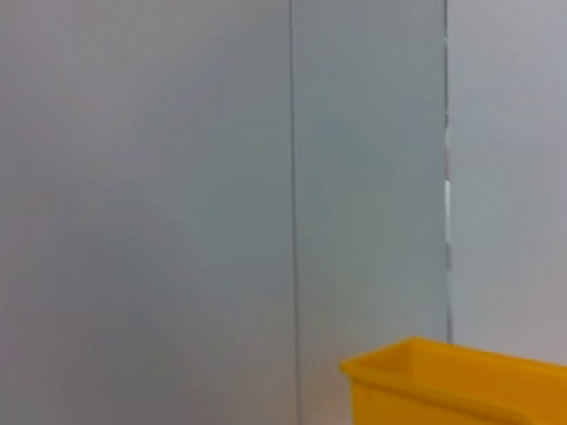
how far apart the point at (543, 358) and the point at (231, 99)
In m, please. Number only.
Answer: 0.641
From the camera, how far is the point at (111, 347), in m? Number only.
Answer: 0.412
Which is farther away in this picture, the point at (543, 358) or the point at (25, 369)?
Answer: point at (543, 358)
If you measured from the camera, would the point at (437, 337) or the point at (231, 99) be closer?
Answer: point at (231, 99)
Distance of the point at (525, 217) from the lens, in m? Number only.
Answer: 0.840
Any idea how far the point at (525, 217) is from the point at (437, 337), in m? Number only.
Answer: 0.234
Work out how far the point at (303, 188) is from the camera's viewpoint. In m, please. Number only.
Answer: 0.594
